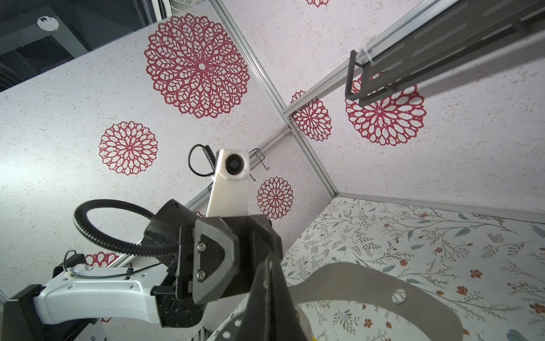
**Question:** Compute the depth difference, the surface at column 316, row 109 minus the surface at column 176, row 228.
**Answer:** The depth gap between the surface at column 176, row 228 and the farther surface at column 316, row 109 is 0.455 m.

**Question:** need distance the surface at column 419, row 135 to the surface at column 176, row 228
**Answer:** The distance of the surface at column 419, row 135 from the surface at column 176, row 228 is about 0.561 m.

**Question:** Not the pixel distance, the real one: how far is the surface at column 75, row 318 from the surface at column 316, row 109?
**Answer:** In the real scene, the surface at column 75, row 318 and the surface at column 316, row 109 are separated by 0.731 m, point to point.

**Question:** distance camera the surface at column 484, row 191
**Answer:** The surface at column 484, row 191 lies at roughly 0.430 m from the camera.

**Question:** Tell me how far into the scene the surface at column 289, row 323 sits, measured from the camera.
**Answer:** The depth of the surface at column 289, row 323 is 0.061 m.

